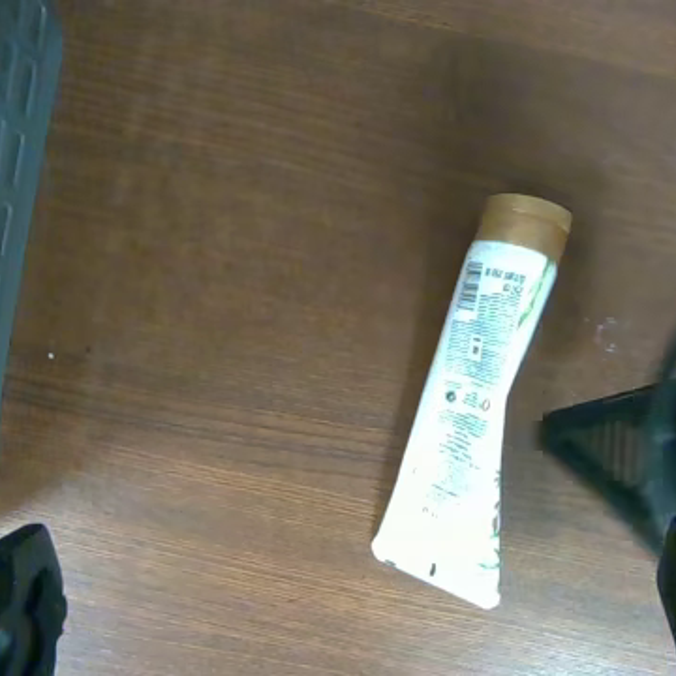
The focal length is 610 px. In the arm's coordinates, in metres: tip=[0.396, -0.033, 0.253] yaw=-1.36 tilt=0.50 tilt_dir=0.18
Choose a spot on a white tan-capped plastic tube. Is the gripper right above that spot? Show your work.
White tan-capped plastic tube: pixel (440, 528)
Where the gripper would land: (356, 415)
Gap right in the picture ≈ 0.045 m
Gap up in the picture ≈ -0.058 m
Picture right, in the arm's axes = (cos(yaw), sin(yaw)) = (cos(-1.36), sin(-1.36)) = (0.209, -0.978)
Picture up, in the arm's axes = (-sin(yaw), cos(yaw)) = (0.978, 0.209)
Move = gap right × picture right + gap up × picture up = 0.045 × (0.209, -0.978) + (-0.058) × (0.978, 0.209) = (-0.047, -0.056) m
New position = tip + move = (0.396, -0.033) + (-0.047, -0.056) = (0.349, -0.089) m
Distance to move = √((-0.047)² + (-0.056)²) = 0.073 m
Lined up (within 0.02 m)? 0.073 ≥ 0.02, so no
